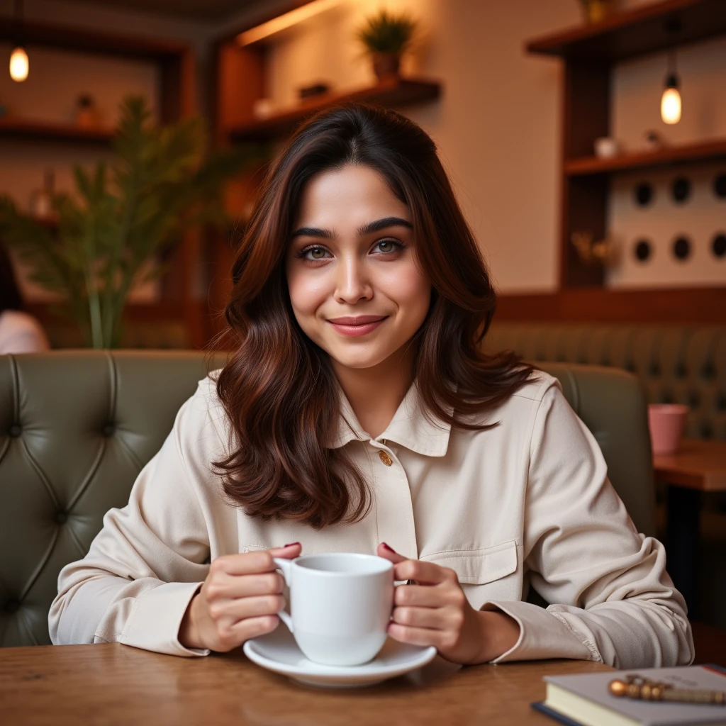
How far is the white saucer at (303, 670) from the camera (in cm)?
85.8
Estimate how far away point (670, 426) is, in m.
2.547
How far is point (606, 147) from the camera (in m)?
4.398
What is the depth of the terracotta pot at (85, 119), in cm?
689.5
